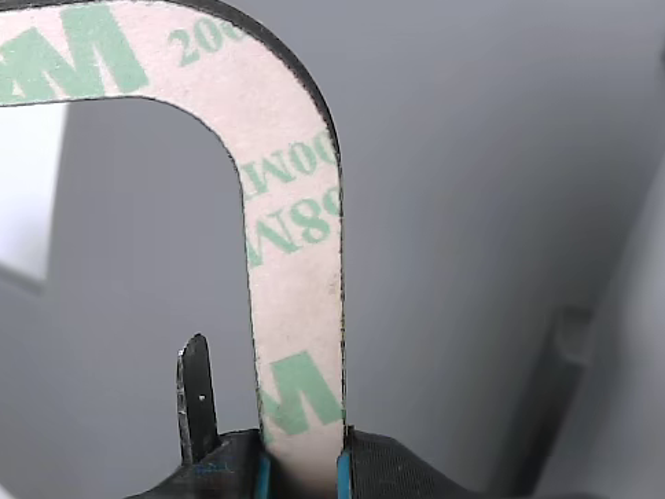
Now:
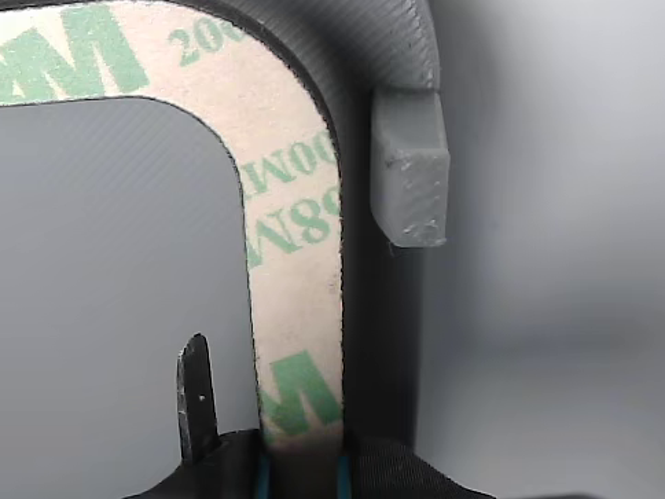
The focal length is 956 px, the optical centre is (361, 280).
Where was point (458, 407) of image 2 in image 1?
[626, 296]
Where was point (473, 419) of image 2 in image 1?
[634, 311]
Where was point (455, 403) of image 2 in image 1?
[625, 292]
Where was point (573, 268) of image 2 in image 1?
out of view
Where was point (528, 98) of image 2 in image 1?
out of view
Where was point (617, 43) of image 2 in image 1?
out of view
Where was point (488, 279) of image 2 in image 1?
out of view
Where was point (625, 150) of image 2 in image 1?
out of view
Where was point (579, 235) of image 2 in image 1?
out of view
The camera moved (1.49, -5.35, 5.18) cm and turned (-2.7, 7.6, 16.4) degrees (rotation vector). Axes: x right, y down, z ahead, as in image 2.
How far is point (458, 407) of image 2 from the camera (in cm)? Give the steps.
Same point in image 1: (626, 296)
Lens distortion: too large to triangulate
Depth by eye ≈ 21.7 cm
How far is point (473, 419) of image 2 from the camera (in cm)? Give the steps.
Same point in image 1: (634, 311)
Lens distortion: too large to triangulate
Depth by eye ≈ 21.9 cm
